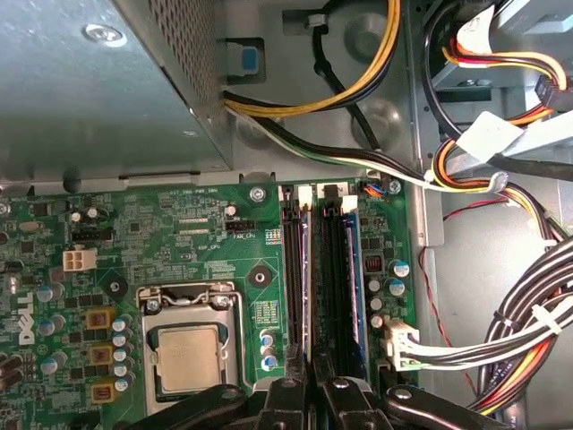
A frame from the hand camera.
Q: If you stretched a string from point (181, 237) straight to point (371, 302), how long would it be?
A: Close to 10.2cm.
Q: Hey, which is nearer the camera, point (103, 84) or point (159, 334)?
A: Point (103, 84) is nearer.
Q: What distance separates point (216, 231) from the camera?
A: Depth: 18.7cm.
